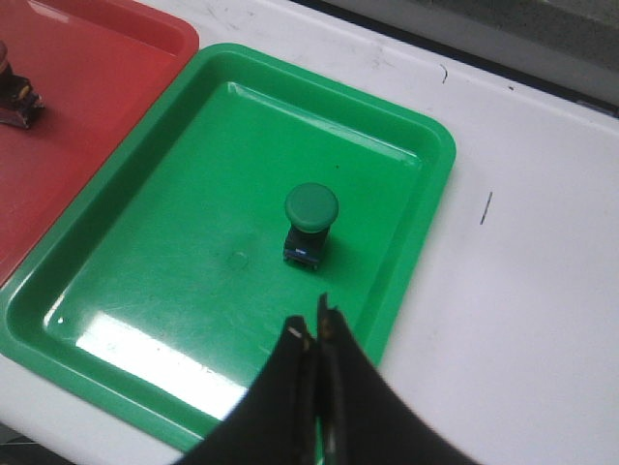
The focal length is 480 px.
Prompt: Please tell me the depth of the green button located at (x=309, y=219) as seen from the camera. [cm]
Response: 32.5 centimetres

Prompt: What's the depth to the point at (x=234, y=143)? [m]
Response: 0.441 metres

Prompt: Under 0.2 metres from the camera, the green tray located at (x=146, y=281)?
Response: no

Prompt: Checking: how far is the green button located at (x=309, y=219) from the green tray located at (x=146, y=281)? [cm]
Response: 14.3 centimetres

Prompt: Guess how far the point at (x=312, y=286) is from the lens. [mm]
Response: 382 millimetres

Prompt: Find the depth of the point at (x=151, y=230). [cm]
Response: 39.2 centimetres

